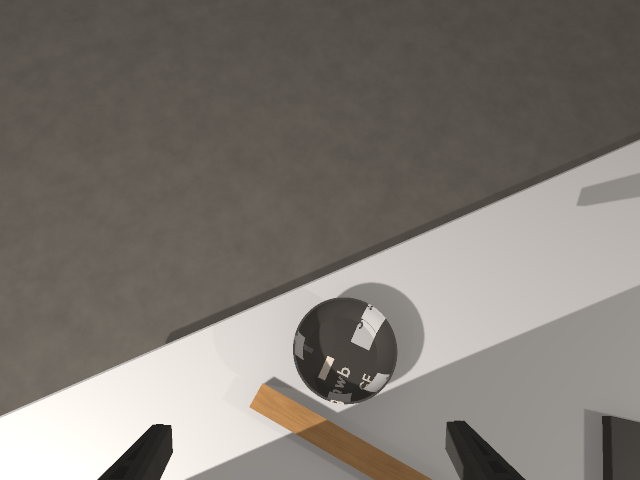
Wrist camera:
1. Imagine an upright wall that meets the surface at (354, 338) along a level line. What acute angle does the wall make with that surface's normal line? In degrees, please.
~0°.
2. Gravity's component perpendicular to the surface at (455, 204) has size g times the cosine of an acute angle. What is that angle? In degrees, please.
~0°.
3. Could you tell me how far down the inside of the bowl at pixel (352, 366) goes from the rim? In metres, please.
~0.02 metres.
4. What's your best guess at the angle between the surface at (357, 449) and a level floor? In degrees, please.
~0°.
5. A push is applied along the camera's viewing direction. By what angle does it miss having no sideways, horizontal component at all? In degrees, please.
~22°.
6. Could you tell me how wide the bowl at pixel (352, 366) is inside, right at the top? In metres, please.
~0.08 metres.
